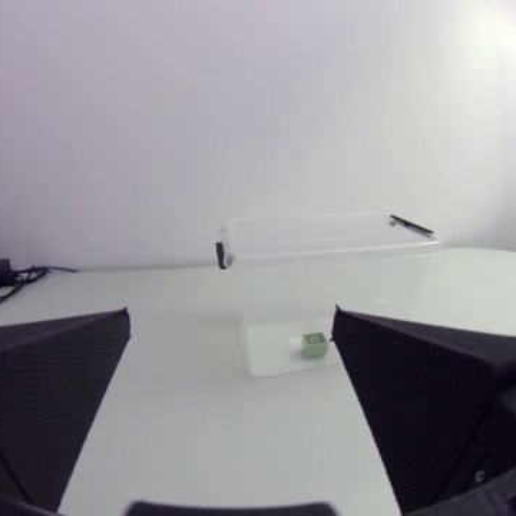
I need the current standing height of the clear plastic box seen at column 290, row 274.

It's 17.9 cm tall.

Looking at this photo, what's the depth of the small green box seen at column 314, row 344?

Depth: 40.2 cm.

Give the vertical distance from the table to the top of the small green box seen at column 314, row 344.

It reaches 5.0 cm.

